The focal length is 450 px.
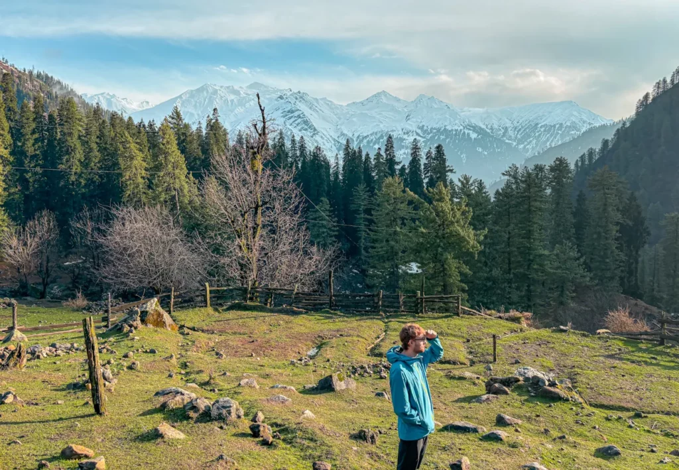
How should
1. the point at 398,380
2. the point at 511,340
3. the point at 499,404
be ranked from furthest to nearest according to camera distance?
the point at 511,340 > the point at 499,404 > the point at 398,380

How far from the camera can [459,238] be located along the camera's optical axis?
3697cm

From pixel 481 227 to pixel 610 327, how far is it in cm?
2075

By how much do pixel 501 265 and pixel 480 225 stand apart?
194 inches

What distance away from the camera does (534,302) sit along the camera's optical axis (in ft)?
143

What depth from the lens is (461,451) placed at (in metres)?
8.19

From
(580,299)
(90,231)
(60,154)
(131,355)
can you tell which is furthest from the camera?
(60,154)

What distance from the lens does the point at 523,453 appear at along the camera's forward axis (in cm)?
827

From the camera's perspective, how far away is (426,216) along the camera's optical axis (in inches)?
1522

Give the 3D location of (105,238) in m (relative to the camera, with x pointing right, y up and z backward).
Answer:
(-21.59, -0.37, -41.16)

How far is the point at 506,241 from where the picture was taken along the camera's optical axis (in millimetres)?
44750

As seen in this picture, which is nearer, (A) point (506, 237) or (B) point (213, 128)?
(A) point (506, 237)

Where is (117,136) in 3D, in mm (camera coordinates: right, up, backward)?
(-32080, 14194, -64438)

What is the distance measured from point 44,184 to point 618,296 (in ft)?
263

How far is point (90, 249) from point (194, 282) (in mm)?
20011

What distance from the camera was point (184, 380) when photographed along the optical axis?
12.2 meters

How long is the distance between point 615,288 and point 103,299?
57.3m

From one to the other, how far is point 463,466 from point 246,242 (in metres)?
23.9

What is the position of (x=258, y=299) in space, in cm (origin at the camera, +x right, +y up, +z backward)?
(-515, -411, -2845)

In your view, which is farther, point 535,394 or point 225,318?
point 225,318

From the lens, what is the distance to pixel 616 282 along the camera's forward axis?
2101 inches

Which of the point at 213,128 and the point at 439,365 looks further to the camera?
the point at 213,128

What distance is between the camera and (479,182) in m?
47.9
